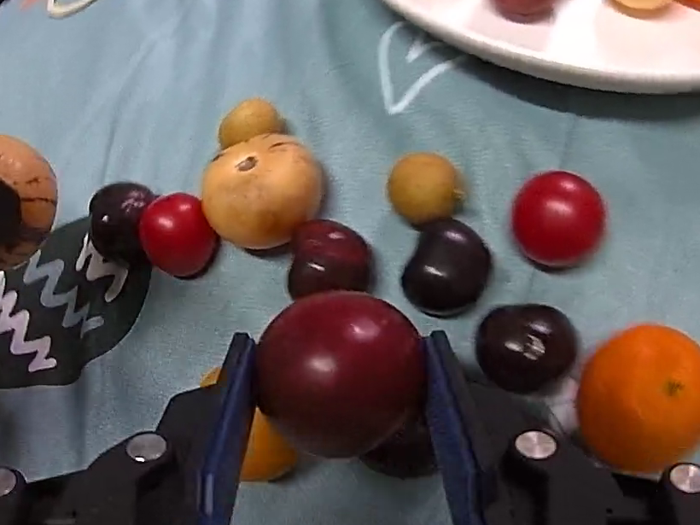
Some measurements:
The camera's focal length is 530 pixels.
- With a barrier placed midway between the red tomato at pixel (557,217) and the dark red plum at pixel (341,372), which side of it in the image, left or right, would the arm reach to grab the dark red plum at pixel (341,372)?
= left
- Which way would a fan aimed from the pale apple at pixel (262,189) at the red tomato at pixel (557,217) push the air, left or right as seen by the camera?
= right
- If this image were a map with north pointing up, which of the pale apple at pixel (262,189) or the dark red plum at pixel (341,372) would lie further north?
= the pale apple
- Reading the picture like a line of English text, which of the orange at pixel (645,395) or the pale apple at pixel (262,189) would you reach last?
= the orange
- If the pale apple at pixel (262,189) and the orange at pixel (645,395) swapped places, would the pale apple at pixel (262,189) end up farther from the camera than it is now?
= no
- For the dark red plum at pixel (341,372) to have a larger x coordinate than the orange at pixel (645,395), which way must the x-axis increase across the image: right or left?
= left
